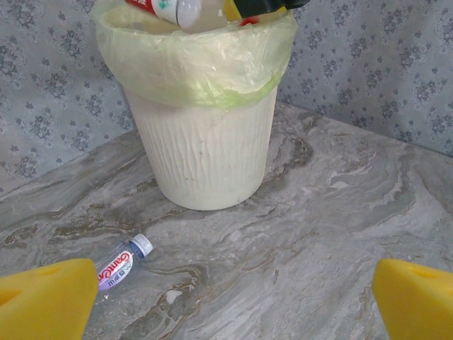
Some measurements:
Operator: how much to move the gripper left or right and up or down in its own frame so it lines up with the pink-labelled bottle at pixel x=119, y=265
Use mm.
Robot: Left 148 millimetres, then down 198 millimetres.
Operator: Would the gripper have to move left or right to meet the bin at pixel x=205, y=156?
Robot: Left.
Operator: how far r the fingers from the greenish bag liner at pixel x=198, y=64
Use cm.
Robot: 25.4 centimetres.
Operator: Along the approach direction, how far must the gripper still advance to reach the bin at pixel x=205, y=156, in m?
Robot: 0.301 metres.
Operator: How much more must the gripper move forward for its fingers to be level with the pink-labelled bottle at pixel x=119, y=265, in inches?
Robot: 8.0 inches.
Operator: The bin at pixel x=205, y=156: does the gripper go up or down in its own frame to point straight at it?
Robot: Down.
